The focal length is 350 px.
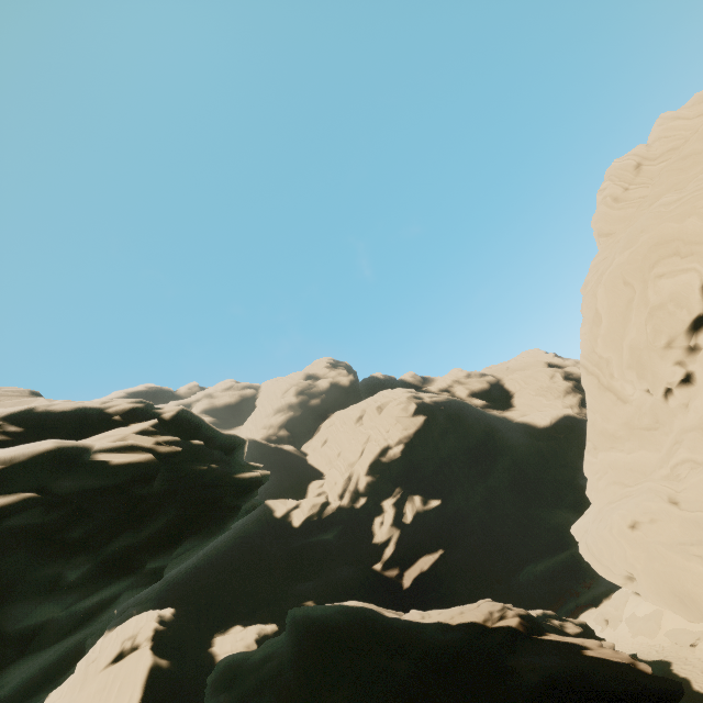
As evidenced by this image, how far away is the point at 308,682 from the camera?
14.2 meters

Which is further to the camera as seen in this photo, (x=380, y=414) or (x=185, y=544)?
(x=380, y=414)

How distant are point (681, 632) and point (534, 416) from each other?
184ft

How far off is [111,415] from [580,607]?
182ft

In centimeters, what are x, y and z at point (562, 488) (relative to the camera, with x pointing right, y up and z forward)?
(3562, -2304, 5922)

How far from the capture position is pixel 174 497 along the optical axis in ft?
28.2

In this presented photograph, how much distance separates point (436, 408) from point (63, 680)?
2185 inches

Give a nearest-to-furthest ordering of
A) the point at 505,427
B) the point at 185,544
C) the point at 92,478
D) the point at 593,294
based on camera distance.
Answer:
1. the point at 92,478
2. the point at 185,544
3. the point at 593,294
4. the point at 505,427

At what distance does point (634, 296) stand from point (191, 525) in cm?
3140

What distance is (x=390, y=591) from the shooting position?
42156 millimetres

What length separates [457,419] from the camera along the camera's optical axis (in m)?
62.7

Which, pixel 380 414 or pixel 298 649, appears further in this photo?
pixel 380 414

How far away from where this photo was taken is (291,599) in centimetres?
3869

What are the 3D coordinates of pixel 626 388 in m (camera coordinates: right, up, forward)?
(21.88, -2.93, 27.95)

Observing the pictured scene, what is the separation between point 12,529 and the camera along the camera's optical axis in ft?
20.3

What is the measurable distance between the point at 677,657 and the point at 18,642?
29.7 m

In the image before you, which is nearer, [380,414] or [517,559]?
[517,559]

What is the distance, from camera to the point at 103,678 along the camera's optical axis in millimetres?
27453

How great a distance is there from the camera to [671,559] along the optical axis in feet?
70.3

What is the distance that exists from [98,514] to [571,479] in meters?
71.9

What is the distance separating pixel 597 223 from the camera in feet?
120

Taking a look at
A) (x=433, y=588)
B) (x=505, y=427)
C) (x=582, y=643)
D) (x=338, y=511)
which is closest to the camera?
(x=582, y=643)

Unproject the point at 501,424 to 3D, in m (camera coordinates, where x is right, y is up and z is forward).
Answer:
(29.97, -14.60, 70.25)
